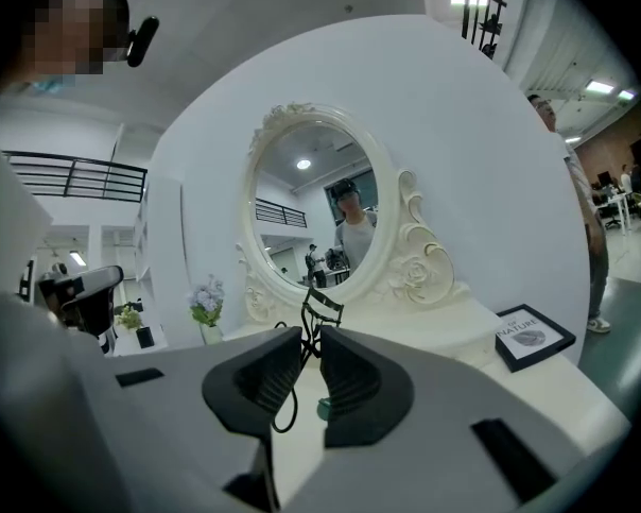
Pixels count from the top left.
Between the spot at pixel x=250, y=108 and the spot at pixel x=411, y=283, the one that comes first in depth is the spot at pixel x=411, y=283.
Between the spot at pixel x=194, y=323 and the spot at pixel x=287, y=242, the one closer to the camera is the spot at pixel x=287, y=242.
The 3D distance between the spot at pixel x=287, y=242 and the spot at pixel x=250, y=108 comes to 68.2 cm.
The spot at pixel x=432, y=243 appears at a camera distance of 31.3 cm.
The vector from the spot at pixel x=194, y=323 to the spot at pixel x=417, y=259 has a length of 125.2 cm.
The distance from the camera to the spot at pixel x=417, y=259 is 32.6 cm.
